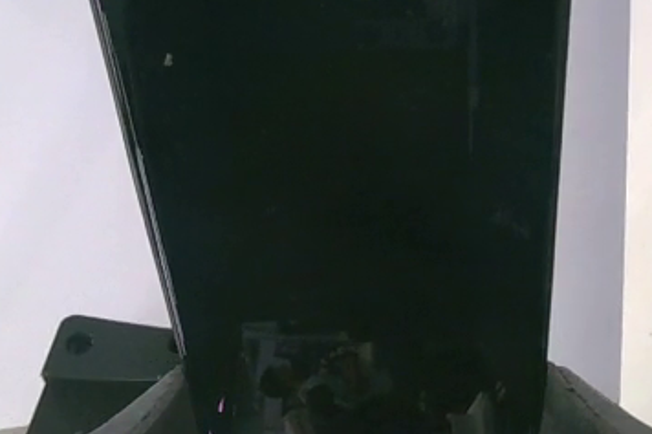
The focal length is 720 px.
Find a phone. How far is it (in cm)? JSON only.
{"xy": [332, 22], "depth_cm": 10.7}
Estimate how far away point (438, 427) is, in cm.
14.6
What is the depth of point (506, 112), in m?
0.12
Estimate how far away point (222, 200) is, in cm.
12.2
